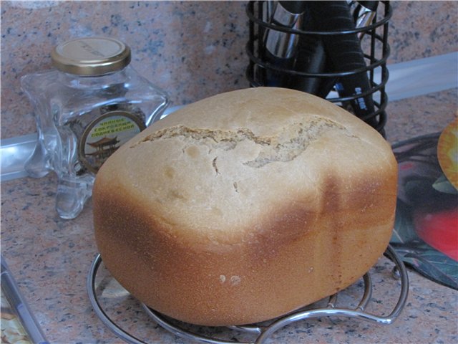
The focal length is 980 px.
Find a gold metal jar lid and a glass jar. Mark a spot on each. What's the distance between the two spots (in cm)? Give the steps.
Gold metal jar lid: at (91, 56), depth ≈ 73.2 cm
Glass jar: at (86, 113), depth ≈ 74.9 cm
Offset in the image plane ≈ 4.2 cm
Depth offset = 74.9 - 73.2 = 1.7 cm
Distance = √(offset in the image plane² + depth offset²) = √(4.2² + 1.7²) = 4.5 cm
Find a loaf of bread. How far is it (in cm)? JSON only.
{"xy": [245, 206], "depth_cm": 58.7}
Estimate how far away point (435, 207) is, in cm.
75.2
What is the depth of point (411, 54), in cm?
96.3
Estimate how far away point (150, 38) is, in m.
0.837
